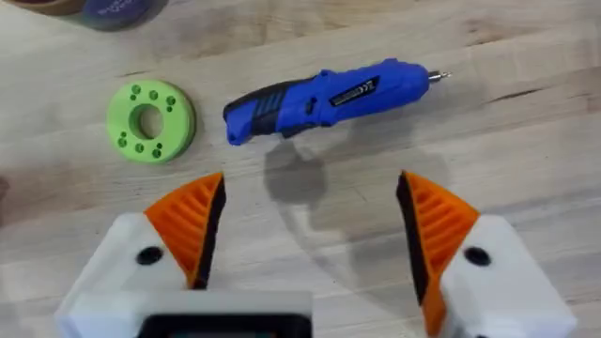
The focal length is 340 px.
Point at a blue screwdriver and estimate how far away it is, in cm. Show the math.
Pixel: (295, 106)
Endpoints: (227, 126), (425, 70)
Size in pixels = √((425 - 227)² + (126 - 70)²) = 206 px
Physical size ≈ 19.8 cm
Depth = focal length × physical size / size in pixels = 340 × 19.8 / 206 = 32.7 cm
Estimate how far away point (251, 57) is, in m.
0.366
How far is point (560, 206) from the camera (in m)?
0.361
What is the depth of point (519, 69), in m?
0.352
